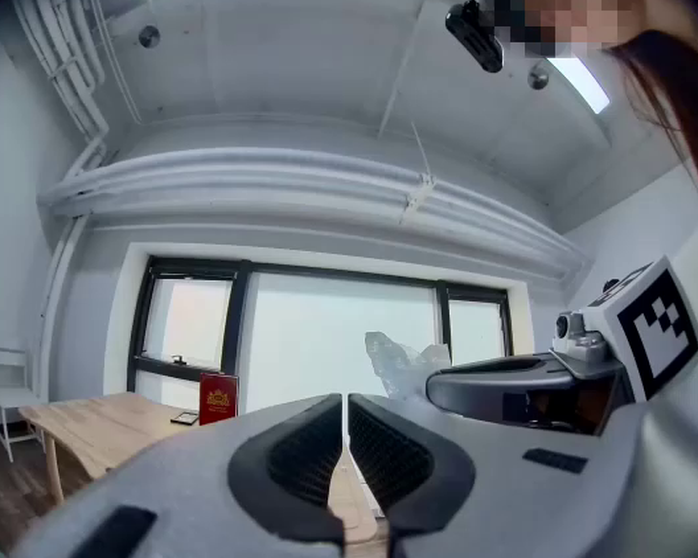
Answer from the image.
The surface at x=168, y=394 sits 104.8cm from the camera.
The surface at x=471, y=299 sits 174.1cm from the camera.
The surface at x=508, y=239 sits 135.3cm from the camera.
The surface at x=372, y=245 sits 139.4cm from the camera.
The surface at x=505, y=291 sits 185.0cm from the camera.
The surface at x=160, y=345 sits 117.0cm from the camera.
